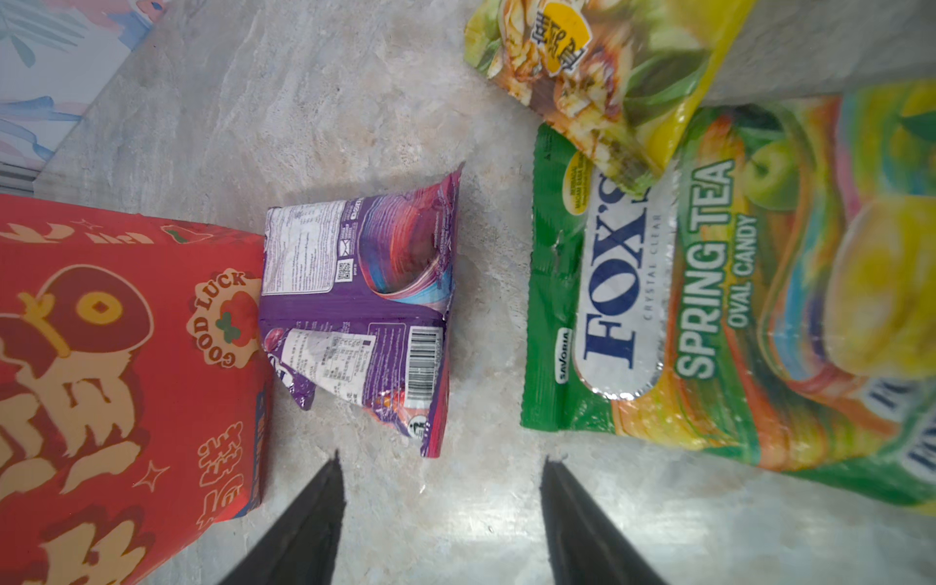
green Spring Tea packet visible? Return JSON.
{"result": true}
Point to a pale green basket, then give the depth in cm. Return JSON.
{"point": null, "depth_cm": null}
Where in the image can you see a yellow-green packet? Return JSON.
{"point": [598, 67]}
